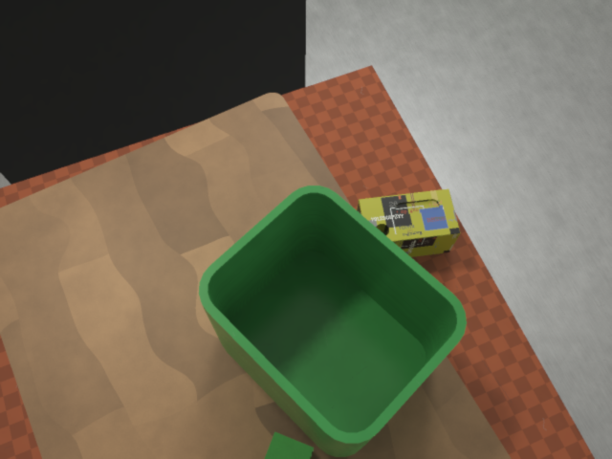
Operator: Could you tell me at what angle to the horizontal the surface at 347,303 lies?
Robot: approx. 0 degrees
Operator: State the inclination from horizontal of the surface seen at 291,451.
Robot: approx. 0 degrees
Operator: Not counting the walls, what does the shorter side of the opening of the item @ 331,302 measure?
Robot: approx. 13 cm
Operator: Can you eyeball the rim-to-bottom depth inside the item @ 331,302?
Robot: approx. 13 cm
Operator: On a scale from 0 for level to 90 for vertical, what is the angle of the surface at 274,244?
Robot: approx. 90 degrees
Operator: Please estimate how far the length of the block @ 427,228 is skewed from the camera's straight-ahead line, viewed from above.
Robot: approx. 82 degrees
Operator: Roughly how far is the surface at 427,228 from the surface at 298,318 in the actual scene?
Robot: approx. 15 cm
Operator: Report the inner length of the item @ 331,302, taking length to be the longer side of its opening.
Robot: approx. 16 cm
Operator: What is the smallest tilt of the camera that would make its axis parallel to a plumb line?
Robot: approx. 24 degrees
